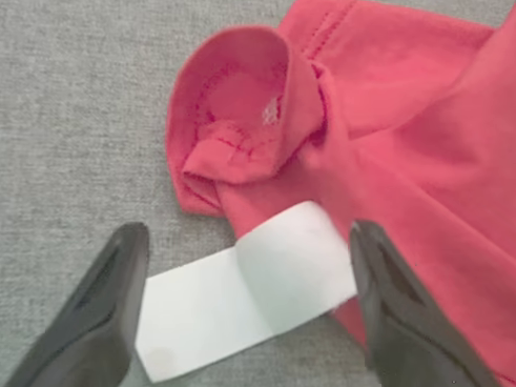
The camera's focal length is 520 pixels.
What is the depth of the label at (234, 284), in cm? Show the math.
Actual span ≈ 2.6 cm
Edge pixels: (218, 251), (262, 342)
Span in the image = √((262 − 218)² + (342 − 251)²) = 101 px
Depth = focal length × actual span ÷ span in the image = 520 × 2.6 ÷ 101 = 13.4 cm
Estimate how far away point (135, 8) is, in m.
0.18
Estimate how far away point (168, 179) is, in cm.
14.7
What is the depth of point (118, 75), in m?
0.16
